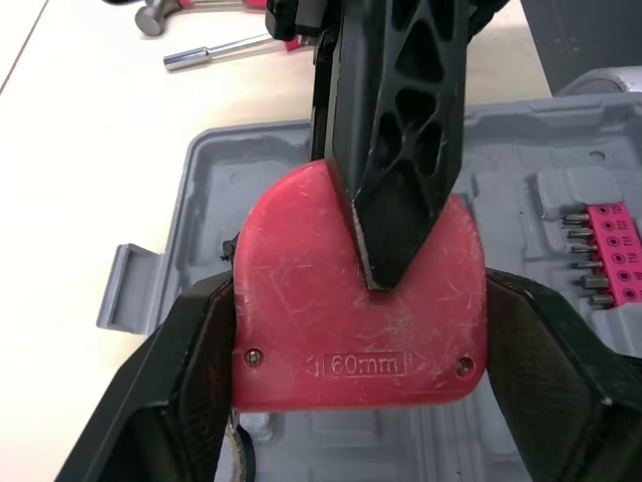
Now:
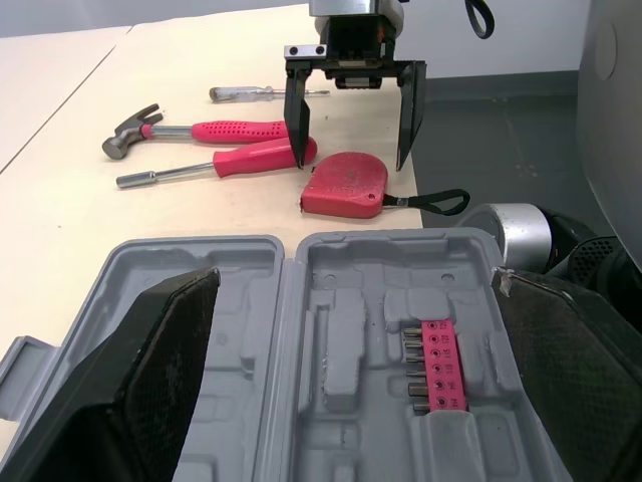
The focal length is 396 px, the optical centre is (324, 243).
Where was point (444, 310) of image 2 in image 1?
[616, 192]
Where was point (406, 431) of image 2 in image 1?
[584, 326]
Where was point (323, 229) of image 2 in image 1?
hidden
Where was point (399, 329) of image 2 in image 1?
[559, 216]
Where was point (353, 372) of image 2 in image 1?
[518, 265]
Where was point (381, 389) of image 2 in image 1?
[547, 282]
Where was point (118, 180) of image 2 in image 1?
[166, 60]
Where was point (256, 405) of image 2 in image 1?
hidden
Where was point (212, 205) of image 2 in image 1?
[287, 84]
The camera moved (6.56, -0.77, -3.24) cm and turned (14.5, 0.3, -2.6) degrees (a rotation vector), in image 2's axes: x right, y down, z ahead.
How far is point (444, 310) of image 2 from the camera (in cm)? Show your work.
In image 1: (616, 192)
Lens distortion: small
With the camera's turn undone = (616, 192) rotated by (-14.5, -0.3, 2.6) degrees = (614, 306)
Parallax in x = 614 - 444 = 170 px
Pixels from centre = 614 - 324 = 290 px
Depth = (focal length * move right - pixels from centre * move ahead) / parallax = (396 * 6.56 - 290 * (-3.24)) / 170 = (2597.76 - (-939.6)) / 170 = 3537.36 / 170 = 20.8 cm
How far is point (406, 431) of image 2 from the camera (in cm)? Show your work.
In image 1: (584, 326)
Lens distortion: small
With the camera's turn undone = (584, 326) rotated by (-14.5, -0.3, 2.6) degrees = (599, 452)
Parallax in x = 599 - 406 = 193 px
Pixels from centre = 599 - 324 = 275 px
Depth = (focal length * move right - pixels from centre * move ahead) / parallax = (396 * 6.56 - 275 * (-3.24)) / 193 = (2597.76 - (-891)) / 193 = 3488.76 / 193 = 18.1 cm
